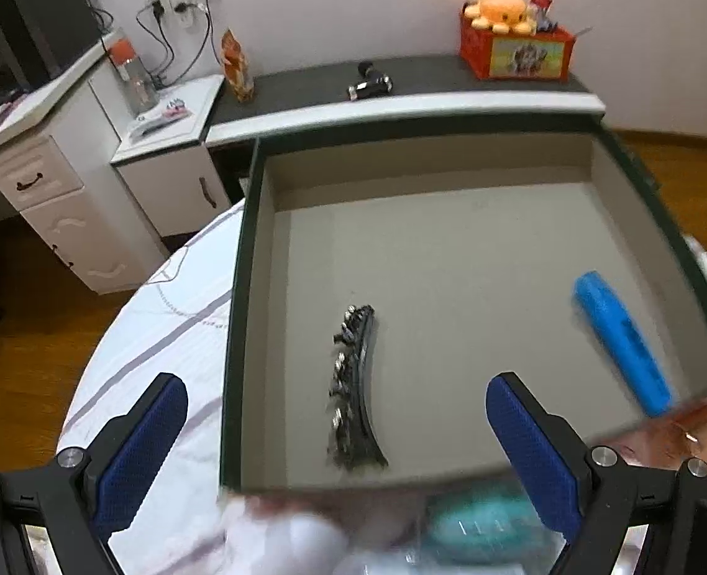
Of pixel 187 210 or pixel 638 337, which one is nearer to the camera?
pixel 638 337

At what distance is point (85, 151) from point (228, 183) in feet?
1.419

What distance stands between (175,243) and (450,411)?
48.63 inches

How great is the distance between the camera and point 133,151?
889mm

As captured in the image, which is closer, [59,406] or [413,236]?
[413,236]

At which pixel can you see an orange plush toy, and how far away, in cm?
(504, 9), 78.7 cm

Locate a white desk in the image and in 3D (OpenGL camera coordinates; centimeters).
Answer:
(32, 170), at (-80.9, 28.6, -68.1)

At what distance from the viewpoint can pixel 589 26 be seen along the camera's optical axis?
0.958 meters

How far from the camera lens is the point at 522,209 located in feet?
0.895

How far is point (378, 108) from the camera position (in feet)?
2.964

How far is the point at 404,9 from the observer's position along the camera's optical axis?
0.956 meters

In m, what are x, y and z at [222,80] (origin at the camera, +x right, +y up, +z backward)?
(-0.417, 0.665, -1.054)

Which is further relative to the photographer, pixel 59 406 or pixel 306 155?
pixel 59 406

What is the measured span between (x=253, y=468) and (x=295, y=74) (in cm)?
119.1

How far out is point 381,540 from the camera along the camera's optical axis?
162mm

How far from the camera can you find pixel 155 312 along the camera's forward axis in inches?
10.03

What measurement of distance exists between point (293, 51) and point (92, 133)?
671mm

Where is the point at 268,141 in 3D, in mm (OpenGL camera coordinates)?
(-62, 107, -262)

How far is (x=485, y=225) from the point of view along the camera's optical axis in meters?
0.267
